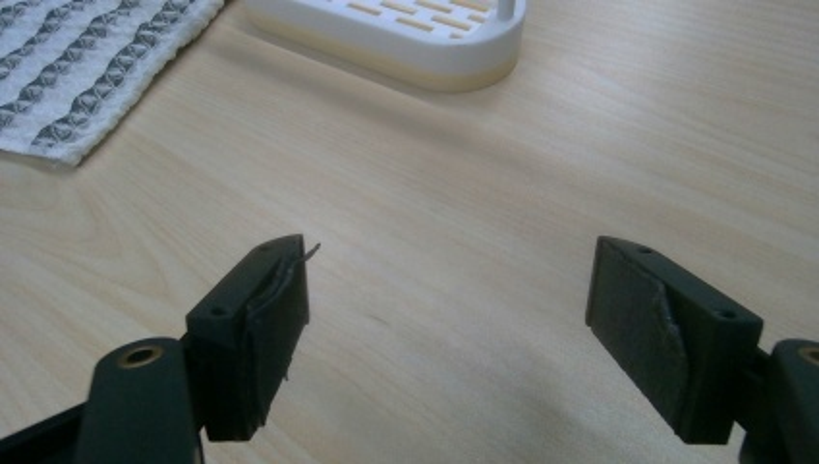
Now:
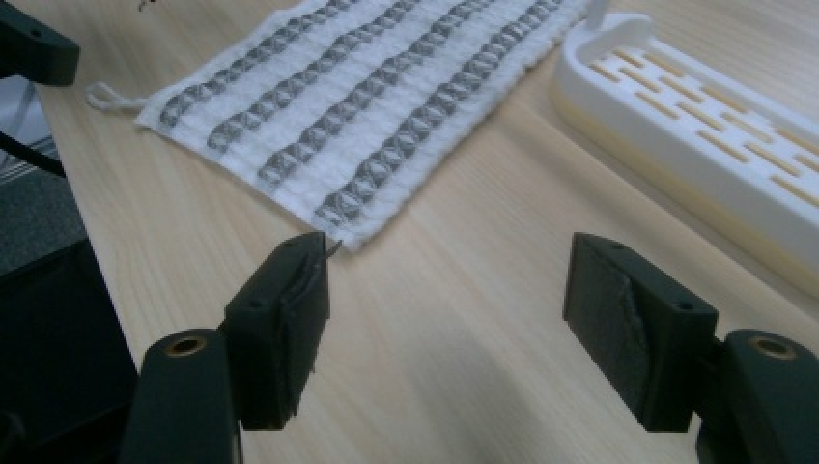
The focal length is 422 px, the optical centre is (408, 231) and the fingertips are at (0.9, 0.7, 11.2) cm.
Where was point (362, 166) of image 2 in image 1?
[76, 101]
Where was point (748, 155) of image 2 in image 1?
[433, 25]
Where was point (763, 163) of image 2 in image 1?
[444, 27]
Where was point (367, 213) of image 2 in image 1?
[82, 132]
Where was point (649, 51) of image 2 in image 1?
out of view
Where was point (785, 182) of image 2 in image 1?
[459, 36]
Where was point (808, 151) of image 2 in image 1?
[477, 11]
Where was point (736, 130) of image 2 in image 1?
[425, 10]
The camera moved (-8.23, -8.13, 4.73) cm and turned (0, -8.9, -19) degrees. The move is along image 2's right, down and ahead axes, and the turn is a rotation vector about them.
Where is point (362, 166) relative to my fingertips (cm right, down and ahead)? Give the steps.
In image 1: (76, 101)
Lens distortion: small
Without the rotation = (76, 101) rotated by (0, 8.9, 19) degrees = (223, 31)
Disparity in x = 223 - 362 = -139 px
Pixels from centre = 223 - 408 = -185 px
Depth = (focal length * move right - pixels from centre * move ahead) / disparity = (422 * (-8.23) - (-185) * 4.73) / (-139) = (-3473.06 - (-875.05)) / (-139) = -2598.01 / (-139) = 18.7 cm
Right of the camera = (x - centre x) * depth / focal length = (362 - 408) * 18.7 / 422 = -2.0 cm
Down from the camera = (y - centre y) * depth / focal length = (166 - 231) * 18.7 / 422 = -2.9 cm
From the fingertips = (right, down, depth) - fingertips = (-2.0, -2.9, 18.7) - (0.9, 0.7, 11.2) = (-2.9, -3.6, 7.5) cm
Between the fingers? no
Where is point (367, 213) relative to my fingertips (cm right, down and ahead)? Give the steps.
In image 1: (82, 132)
Lens distortion: small
Without the rotation = (82, 132) rotated by (0, 8.9, 19) degrees = (219, 59)
Disparity in y = 59 - 213 = -154 px
Pixels from centre = 59 - 231 = -172 px
Depth = (focal length * move down - pixels from centre * move ahead) / disparity = (422 * (-8.13) - (-172) * 4.73) / (-154) = (-3430.86 - (-813.56)) / (-154) = -2617.3 / (-154) = 17.0 cm
Right of the camera = (x - centre x) * depth / focal length = (367 - 408) * 17.0 / 422 = -1.7 cm
Down from the camera = (y - centre y) * depth / focal length = (213 - 231) * 17.0 / 422 = -0.7 cm
From the fingertips = (right, down, depth) - fingertips = (-1.7, -0.7, 17.0) - (0.9, 0.7, 11.2) = (-2.6, -1.4, 5.8) cm
Between the fingers? no
